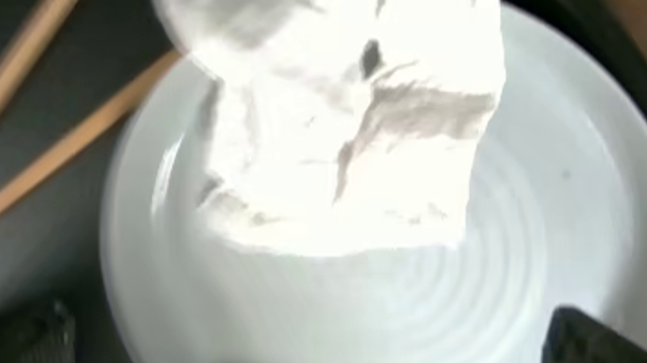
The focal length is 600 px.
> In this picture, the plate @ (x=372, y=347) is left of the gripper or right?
I'd say right.
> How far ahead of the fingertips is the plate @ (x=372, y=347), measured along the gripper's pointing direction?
That'd be 89 millimeters.
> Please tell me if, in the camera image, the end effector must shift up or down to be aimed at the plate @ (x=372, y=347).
Down, in the image.
